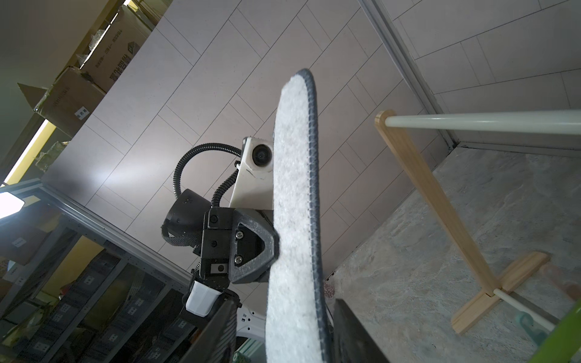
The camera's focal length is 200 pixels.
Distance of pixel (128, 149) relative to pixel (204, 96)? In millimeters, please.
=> 288 millimeters.
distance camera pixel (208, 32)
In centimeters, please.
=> 59.7 centimeters.
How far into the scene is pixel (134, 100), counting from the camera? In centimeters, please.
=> 61.8 centimeters.
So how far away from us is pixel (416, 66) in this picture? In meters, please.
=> 0.663 meters.
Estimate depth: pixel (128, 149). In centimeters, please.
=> 64.9 centimeters.
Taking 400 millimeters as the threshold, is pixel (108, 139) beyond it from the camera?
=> Yes.
